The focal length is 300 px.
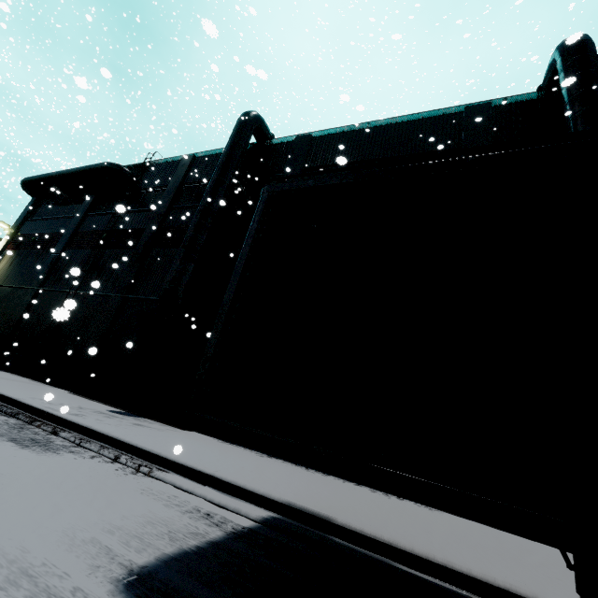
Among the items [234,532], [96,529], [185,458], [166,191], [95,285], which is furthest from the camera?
[166,191]

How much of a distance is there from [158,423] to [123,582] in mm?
8904

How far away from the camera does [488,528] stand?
21.7ft

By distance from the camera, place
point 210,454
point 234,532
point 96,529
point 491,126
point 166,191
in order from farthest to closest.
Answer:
point 166,191 → point 491,126 → point 210,454 → point 234,532 → point 96,529

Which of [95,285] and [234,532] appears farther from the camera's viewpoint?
[95,285]

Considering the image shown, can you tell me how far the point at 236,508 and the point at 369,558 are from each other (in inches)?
75.2

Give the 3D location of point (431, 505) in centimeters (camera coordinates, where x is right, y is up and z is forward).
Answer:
(77, -119, 173)

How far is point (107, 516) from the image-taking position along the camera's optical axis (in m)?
3.30

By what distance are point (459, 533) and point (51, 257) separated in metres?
24.8

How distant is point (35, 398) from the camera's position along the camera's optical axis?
29.0 feet

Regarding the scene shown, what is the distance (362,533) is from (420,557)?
2.40 ft

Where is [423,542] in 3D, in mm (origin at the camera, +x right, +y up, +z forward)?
(1809, -3530, 4336)

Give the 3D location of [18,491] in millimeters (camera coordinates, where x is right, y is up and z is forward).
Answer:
(-3125, -2148, 3328)

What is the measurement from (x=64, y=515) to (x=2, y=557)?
0.93 m

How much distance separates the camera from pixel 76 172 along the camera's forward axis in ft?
69.9

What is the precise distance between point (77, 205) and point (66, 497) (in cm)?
2528

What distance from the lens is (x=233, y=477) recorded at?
5086 mm

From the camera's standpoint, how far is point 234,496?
15.9 feet

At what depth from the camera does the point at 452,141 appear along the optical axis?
12.4m

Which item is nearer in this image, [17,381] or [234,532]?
[234,532]

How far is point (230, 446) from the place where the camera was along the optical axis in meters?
9.21

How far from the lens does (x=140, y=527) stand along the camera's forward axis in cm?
320

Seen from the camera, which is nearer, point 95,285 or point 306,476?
point 95,285
